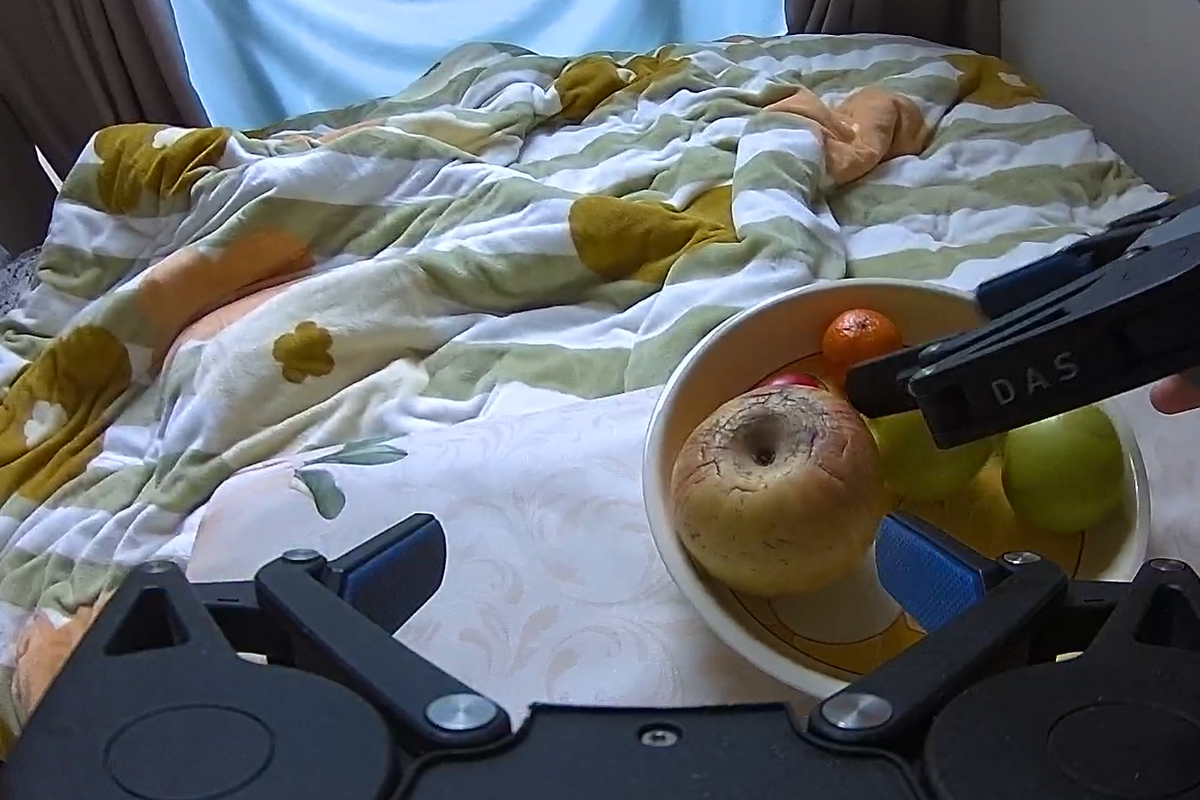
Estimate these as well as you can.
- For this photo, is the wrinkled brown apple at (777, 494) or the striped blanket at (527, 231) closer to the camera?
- The wrinkled brown apple sits closer.
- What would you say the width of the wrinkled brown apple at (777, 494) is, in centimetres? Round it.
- I'd say 7 cm.
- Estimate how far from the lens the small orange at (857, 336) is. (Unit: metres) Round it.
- Depth: 0.27 m.
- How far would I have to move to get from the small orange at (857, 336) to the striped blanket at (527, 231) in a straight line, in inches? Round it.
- Close to 18 in.
